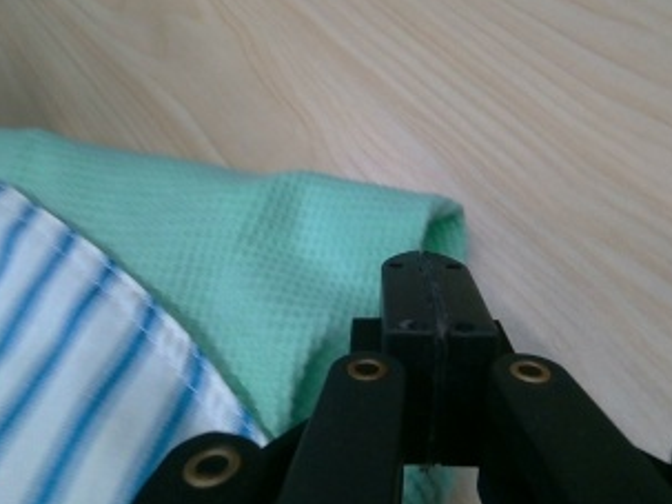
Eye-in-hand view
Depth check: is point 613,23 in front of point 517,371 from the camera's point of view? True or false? False.
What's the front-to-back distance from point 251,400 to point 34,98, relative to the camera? 9.5 cm.
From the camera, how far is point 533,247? 13.2 cm.
